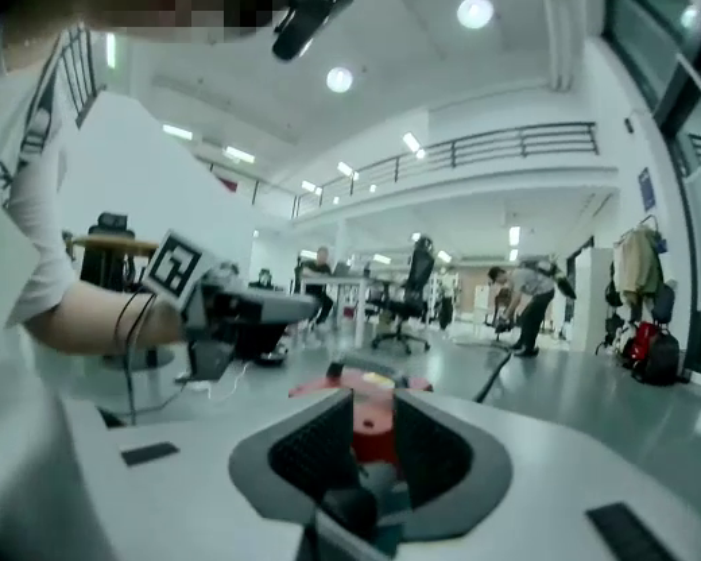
**So how far away from us is the point at x=508, y=364 in this picture? Measure in cm. Roughly is fine. Write numbers in words.**
One hundred fifty-eight centimetres

**The point at x=415, y=343 vs the point at x=496, y=355, which is nearer the lens?**
The point at x=496, y=355

**If you stretched a string from the point at x=444, y=143 straight to the point at x=508, y=364, how long would it be? Measure in cm. Roughly is fine. Write numbers in words.**
Four hundred nineteen centimetres

**is the point at x=494, y=223 behind the point at x=542, y=281 depth-wise
(yes/no)**
Yes

**The point at x=444, y=143 closer than the point at x=205, y=298? (yes/no)**
No

**how far between the point at x=496, y=355 and the point at x=415, y=343
Measure in cm. Roughly is fine. Write numbers in words.**
One hundred one centimetres

